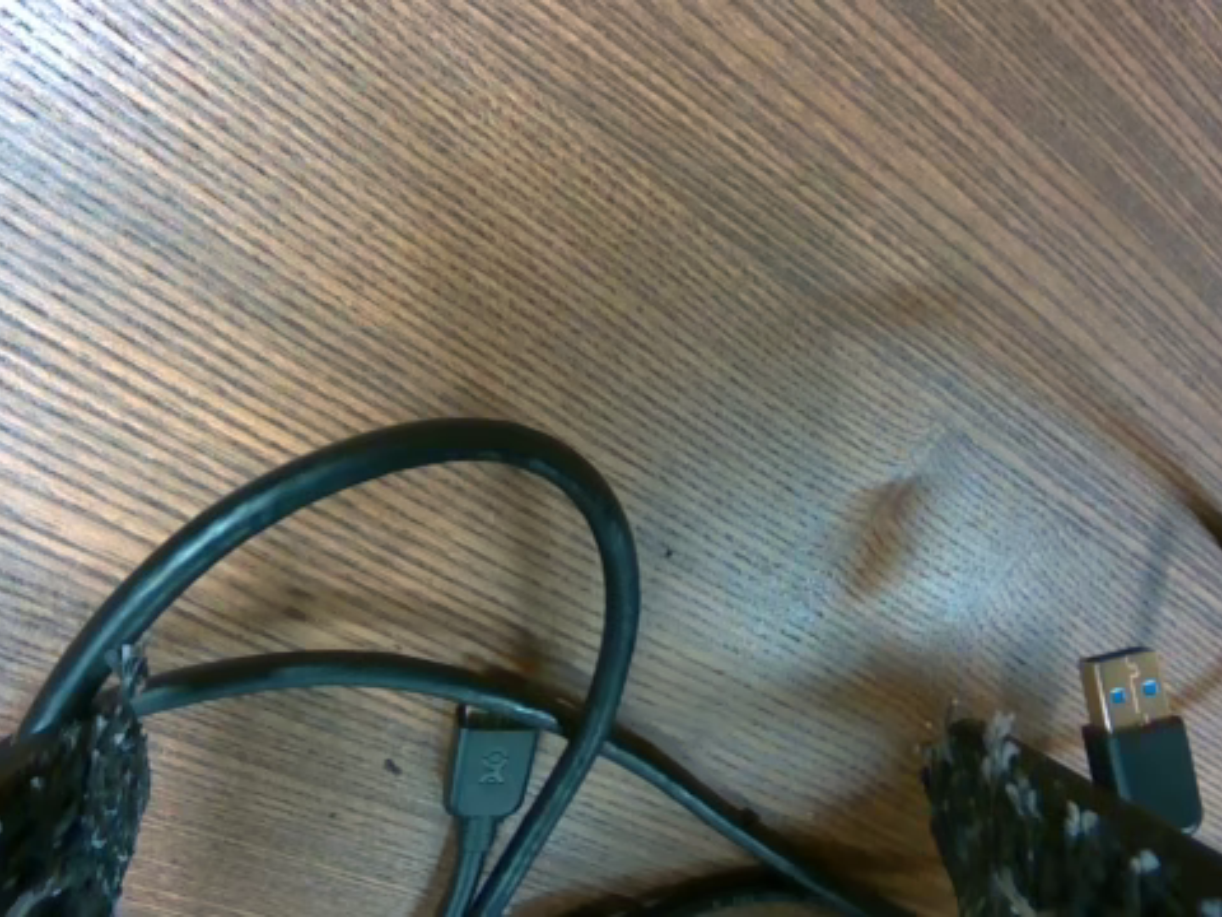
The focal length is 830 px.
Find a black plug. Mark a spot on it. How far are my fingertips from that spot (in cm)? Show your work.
Where the fingertips would meet: pixel (544, 754), depth ≈ 9.5 cm
Black plug: pixel (1141, 762), depth ≈ 18.4 cm
Ahead = object depth − fingertip depth = 18.4 − 9.5 = 8.9 cm
Right of the fingertips ≈ 13.3 cm
Down from the fingertips ≈ 3.4 cm
Straight-line distance = √(ahead² + right² + down²) = √(8.9² + 13.3² + 3.4²) = 16.4 cm
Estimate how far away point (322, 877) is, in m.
0.158
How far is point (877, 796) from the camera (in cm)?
18.6
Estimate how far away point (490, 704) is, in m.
0.148
